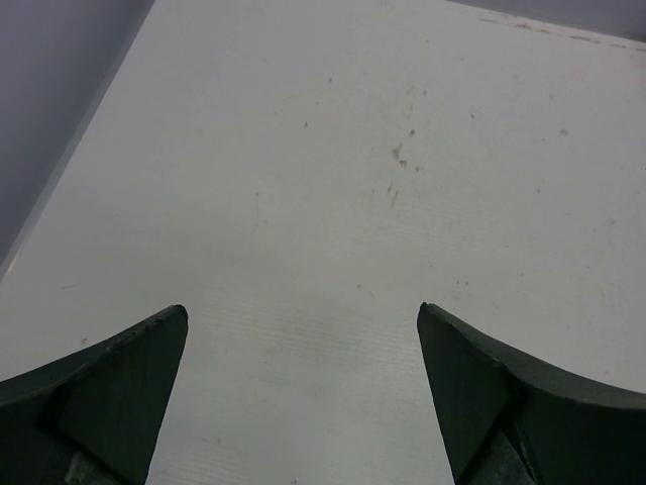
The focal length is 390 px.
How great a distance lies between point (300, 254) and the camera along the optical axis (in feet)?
1.119

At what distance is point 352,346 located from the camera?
31.6 cm

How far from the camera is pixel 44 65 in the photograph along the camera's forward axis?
14.17 inches

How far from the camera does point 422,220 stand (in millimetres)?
361

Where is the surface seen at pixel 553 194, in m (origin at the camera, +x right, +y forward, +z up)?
(0.219, 0.381, 0.050)

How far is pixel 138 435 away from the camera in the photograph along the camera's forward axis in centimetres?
10.6

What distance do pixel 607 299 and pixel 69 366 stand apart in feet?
1.310

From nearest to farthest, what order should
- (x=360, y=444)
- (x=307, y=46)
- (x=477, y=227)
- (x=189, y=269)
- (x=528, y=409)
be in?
(x=528, y=409) → (x=360, y=444) → (x=189, y=269) → (x=477, y=227) → (x=307, y=46)

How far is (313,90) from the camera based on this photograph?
0.407 m

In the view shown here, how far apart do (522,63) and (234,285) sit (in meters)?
0.399

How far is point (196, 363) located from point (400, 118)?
298mm

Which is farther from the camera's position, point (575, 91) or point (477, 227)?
point (575, 91)

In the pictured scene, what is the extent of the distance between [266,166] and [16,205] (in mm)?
221

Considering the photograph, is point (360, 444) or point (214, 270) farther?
point (214, 270)

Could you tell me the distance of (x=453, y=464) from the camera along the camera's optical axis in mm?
112

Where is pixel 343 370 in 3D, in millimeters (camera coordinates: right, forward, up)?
(11, 309, -98)

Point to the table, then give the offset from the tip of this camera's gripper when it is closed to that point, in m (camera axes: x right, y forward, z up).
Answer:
(332, 152), offset (0.011, 0.233, 0.115)

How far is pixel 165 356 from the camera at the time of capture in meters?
0.124
